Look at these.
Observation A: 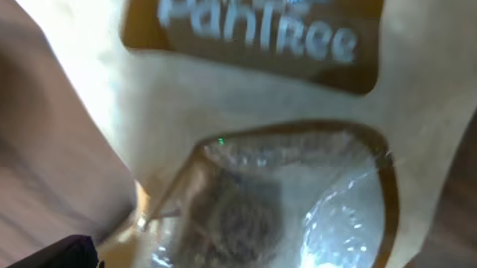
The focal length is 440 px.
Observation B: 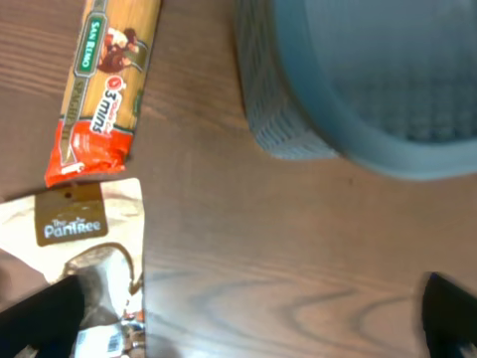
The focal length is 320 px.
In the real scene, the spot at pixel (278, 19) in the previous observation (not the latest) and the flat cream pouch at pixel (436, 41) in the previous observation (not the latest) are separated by 5.3 centimetres, point to point.
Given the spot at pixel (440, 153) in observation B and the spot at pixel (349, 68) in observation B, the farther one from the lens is the spot at pixel (349, 68) in observation B.
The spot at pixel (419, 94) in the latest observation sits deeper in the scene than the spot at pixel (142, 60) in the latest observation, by 6.4 centimetres.
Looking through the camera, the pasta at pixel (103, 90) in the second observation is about 35.8 centimetres away.
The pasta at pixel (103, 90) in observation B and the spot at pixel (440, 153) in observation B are 33.3 centimetres apart.
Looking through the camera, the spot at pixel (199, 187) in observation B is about 40.6 centimetres away.
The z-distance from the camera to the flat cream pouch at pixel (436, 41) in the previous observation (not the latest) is 13.0 centimetres.
